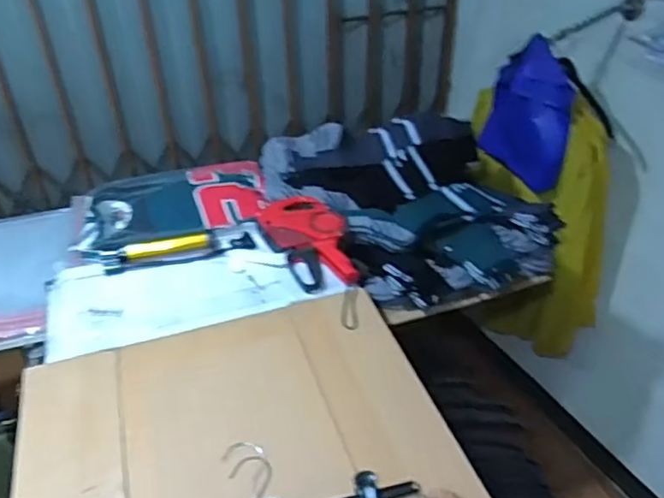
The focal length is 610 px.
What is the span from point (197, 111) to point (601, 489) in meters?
1.69

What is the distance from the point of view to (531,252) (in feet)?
3.76

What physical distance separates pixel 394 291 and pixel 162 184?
1.688 feet

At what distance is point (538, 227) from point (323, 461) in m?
0.64

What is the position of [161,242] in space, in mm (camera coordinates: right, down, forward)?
(-296, -11, 1052)

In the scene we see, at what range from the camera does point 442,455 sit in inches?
28.15

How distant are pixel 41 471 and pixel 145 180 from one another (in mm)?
695

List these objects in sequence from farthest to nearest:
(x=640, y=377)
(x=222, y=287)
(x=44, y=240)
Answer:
(x=640, y=377) > (x=44, y=240) > (x=222, y=287)

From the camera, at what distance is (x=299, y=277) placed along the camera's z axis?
98.2cm

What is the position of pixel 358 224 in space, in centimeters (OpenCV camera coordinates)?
(4.7, -4.5, 113.3)

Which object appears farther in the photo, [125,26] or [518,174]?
[125,26]

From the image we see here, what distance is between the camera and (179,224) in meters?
1.12

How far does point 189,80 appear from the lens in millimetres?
2010

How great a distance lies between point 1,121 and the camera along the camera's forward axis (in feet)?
6.24

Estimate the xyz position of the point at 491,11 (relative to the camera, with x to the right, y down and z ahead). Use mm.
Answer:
(511, -764, 1989)

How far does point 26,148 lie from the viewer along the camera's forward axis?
1.95 meters

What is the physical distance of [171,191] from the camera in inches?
46.64

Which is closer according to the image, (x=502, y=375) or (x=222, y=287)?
(x=222, y=287)

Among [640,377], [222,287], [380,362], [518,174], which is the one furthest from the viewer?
[640,377]

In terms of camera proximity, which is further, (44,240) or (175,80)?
(175,80)

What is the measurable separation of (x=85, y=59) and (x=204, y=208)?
105.2 cm

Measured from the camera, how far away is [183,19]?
1.92 meters

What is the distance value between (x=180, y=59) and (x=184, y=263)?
116.7cm
